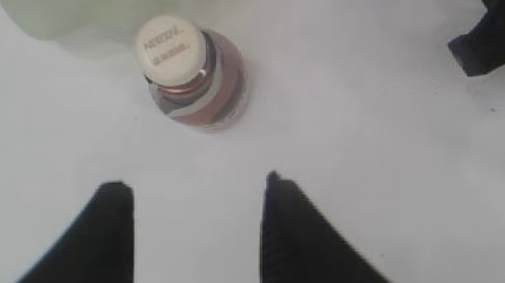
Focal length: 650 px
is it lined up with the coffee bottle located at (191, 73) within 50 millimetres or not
Yep
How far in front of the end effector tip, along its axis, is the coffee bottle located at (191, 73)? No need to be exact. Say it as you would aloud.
One hundred seventy-one millimetres
